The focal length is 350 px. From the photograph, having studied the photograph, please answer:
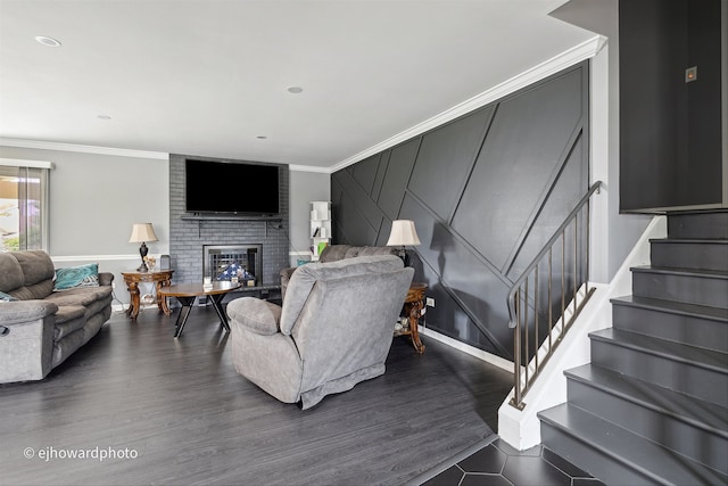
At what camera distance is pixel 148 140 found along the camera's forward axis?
5035 mm

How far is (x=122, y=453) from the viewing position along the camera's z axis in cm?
190

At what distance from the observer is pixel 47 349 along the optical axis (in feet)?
9.37

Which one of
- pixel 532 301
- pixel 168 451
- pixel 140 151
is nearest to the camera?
pixel 168 451

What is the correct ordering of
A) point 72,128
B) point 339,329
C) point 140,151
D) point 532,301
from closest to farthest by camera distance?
1. point 339,329
2. point 532,301
3. point 72,128
4. point 140,151

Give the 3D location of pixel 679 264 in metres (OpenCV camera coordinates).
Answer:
(1.99, 0.14, 2.22)

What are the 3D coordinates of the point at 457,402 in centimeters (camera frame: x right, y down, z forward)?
(66, 112, 247)

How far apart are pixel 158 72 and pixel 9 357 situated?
8.30 ft

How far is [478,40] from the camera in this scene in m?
2.48

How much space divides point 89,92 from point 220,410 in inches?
125

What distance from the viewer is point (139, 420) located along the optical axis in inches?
88.1

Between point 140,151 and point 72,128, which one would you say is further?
point 140,151

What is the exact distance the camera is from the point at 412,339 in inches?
145

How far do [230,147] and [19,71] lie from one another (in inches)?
106

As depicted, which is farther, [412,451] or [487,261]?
[487,261]

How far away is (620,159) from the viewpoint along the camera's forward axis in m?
2.44

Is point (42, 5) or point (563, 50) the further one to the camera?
point (563, 50)

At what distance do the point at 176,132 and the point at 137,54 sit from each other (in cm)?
216

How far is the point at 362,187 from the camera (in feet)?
19.1

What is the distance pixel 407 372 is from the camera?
3.00 m

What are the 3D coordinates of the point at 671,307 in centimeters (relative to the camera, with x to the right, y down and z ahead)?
(172, 36, 197)

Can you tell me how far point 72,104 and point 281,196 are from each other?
3395 millimetres

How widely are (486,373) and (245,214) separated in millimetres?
4775
